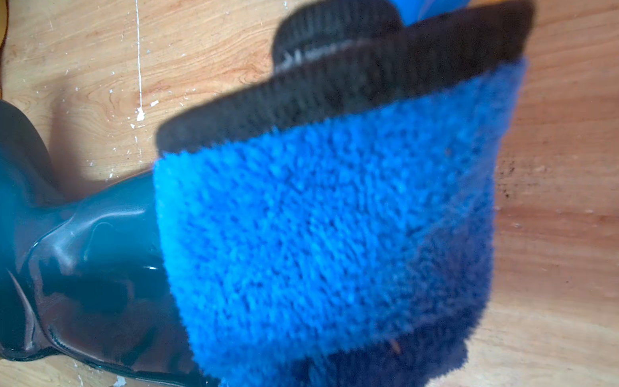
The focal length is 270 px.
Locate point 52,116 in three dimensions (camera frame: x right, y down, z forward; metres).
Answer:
(-0.323, -0.089, 0.342)

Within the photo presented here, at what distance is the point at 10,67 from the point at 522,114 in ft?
2.04

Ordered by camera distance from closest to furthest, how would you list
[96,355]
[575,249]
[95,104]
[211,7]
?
1. [575,249]
2. [96,355]
3. [211,7]
4. [95,104]

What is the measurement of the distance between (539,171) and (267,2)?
0.22 metres

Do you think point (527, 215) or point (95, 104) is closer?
point (527, 215)

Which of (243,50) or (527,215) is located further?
(243,50)

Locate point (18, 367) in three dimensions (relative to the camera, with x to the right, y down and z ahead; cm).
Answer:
(-35.9, 20.1, 33.0)

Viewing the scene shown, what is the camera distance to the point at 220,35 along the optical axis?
243 mm

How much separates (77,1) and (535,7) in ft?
1.55

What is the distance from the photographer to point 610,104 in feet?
0.44

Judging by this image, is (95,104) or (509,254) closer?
(509,254)

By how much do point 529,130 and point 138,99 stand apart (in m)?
0.33

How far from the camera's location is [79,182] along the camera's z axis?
308mm

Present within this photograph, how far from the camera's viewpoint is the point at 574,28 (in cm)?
14.3

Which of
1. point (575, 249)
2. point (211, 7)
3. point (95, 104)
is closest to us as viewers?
point (575, 249)

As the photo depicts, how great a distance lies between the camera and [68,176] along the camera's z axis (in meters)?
0.32

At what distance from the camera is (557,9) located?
14.7 centimetres

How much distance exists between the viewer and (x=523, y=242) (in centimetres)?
14.3

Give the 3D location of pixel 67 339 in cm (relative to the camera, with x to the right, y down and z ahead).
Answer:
(-20.5, 11.6, 22.6)

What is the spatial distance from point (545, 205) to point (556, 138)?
1.31 inches

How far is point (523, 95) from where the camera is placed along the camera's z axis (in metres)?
0.15

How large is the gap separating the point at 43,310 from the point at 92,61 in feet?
0.83

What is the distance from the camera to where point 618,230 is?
128 mm
